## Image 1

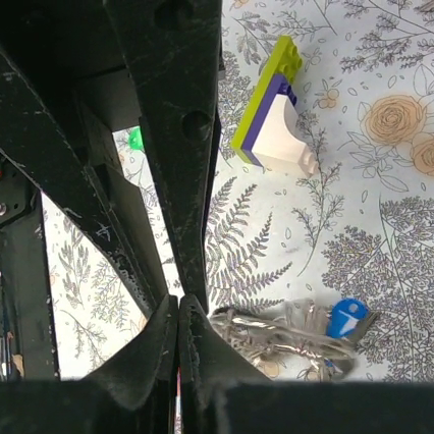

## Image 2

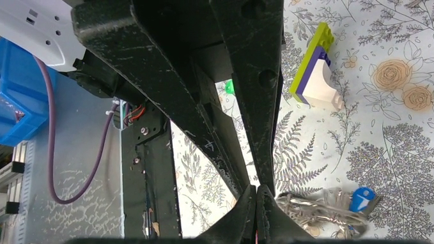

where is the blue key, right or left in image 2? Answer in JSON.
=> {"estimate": "right"}
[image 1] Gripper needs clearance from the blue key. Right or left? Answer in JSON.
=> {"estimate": "left"}
